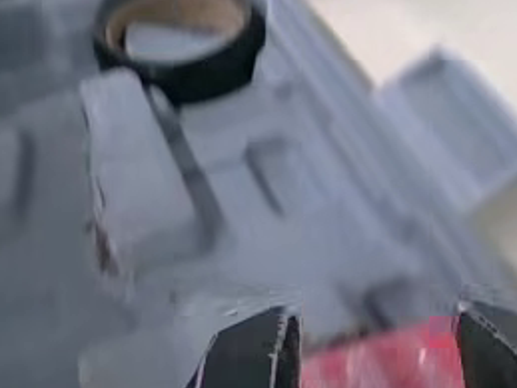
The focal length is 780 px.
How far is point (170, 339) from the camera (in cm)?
13.6
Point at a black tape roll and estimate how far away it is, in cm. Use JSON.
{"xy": [210, 9], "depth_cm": 20.2}
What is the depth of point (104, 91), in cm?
17.6
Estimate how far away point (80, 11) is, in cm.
20.2
